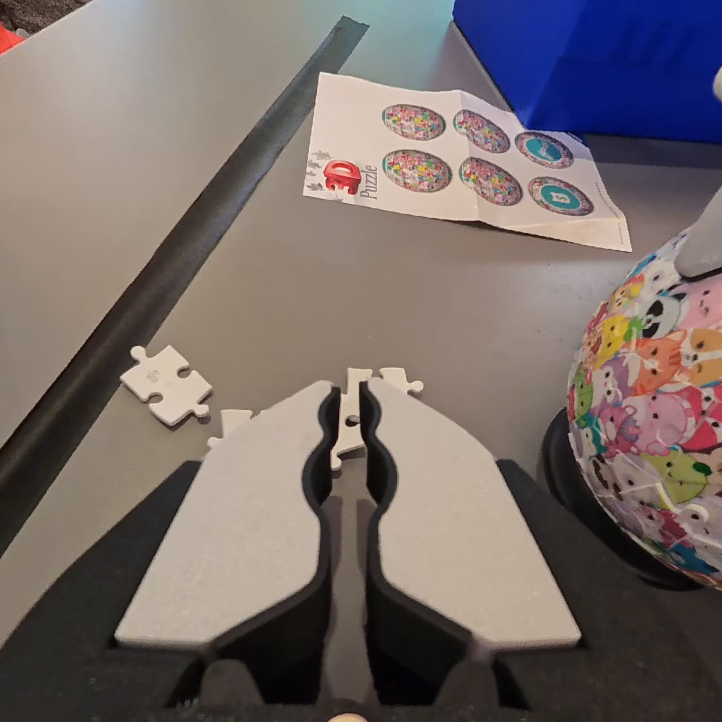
Question: quick q: the spot at pixel (35, 188) under 40 centimeters from the cam? Reply YES or NO.
Answer: YES

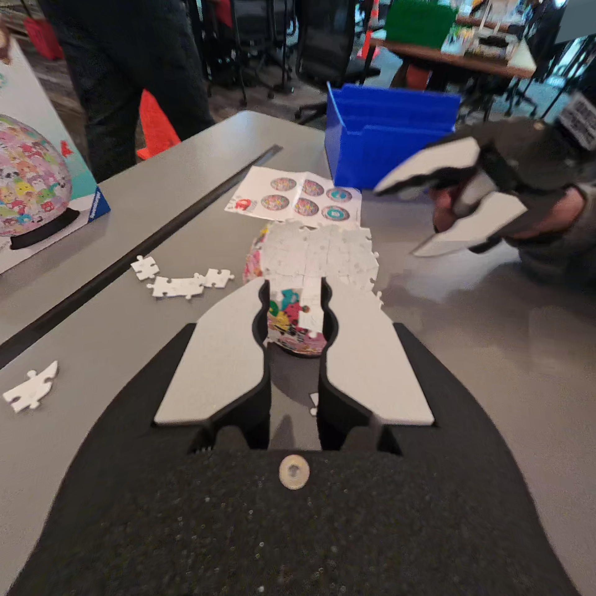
Question: quick q: the spot at pixel (213, 87) under 200 centimeters from the cam? Reply YES or NO.
Answer: NO

